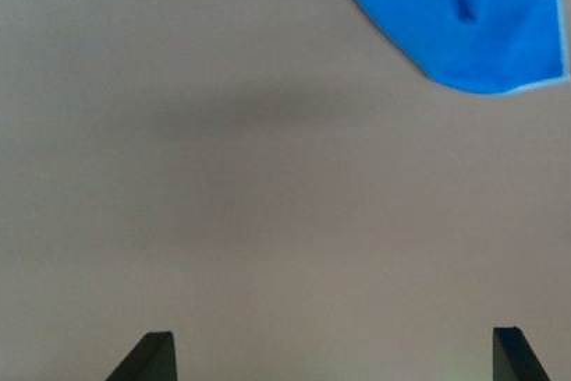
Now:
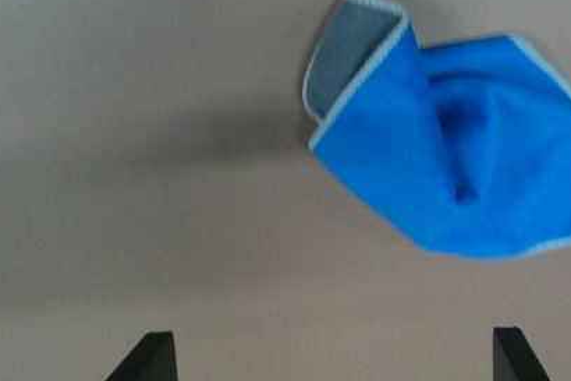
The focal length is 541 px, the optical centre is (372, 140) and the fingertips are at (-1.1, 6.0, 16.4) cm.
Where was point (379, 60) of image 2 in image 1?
out of view
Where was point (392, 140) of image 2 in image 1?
out of view
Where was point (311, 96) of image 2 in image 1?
out of view
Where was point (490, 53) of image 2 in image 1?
out of view
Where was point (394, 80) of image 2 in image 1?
out of view
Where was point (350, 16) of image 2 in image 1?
out of view
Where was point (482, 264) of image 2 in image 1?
[476, 98]
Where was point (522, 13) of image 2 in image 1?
out of view
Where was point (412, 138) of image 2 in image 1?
out of view
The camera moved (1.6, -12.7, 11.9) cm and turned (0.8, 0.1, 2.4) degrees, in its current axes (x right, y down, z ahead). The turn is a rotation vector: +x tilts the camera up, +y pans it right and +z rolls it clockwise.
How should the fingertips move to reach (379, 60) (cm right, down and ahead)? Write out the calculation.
In image 1: out of view, so can't triangulate
Estimated depth ≈ 29.8 cm
Right of the camera = (x − centre x) × depth ÷ focal length = (379 − 372) × 29.8 ÷ 541 = 0.4 cm
Down from the camera = (y − centre y) × depth ÷ focal length = (60 − 140) × 29.8 ÷ 541 = -4.4 cm
Offset = (right, down, depth) − fingertips = (0.4, -4.4, 29.8) − (-1.1, 6.0, 16.4) = (1.5, -10.4, 13.4) cm
Between the fingers? no
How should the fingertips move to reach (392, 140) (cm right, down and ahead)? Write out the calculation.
In image 1: out of view, so can't triangulate
Estimated depth ≈ 31.3 cm
Right of the camera = (x − centre x) × depth ÷ focal length = (392 − 372) × 31.3 ÷ 541 = 1.2 cm
Down from the camera = (y − centre y) × depth ÷ focal length = (140 − 140) × 31.3 ÷ 541 = 0.0 cm
Offset = (right, down, depth) − fingertips = (1.2, 0.0, 31.3) − (-1.1, 6.0, 16.4) = (2.3, -6.0, 14.9) cm
Between the fingers? no
